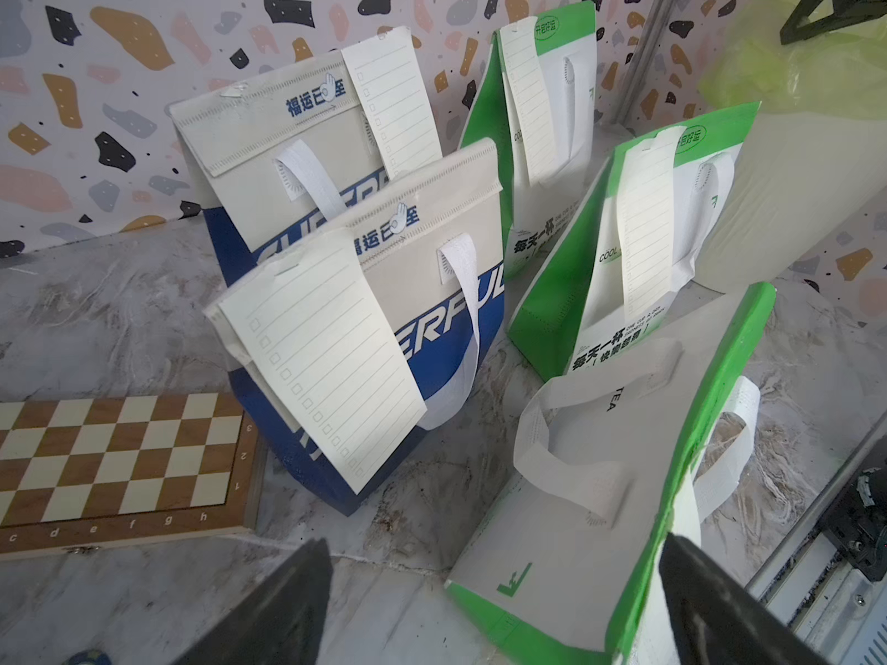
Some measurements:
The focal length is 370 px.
The depth of the cream-white ruled paper receipt at x=306, y=317 relative to the green-and-white paper bag at x=535, y=116, from the camera's perspective: closer.
Sliding the green-and-white paper bag at x=535, y=116 over to the cream-white ruled paper receipt at x=306, y=317 would move it in the image in this vertical direction: down.
direction to move the green-and-white paper bag at x=535, y=116 to reach the cream-white ruled paper receipt at x=306, y=317, left or right: left
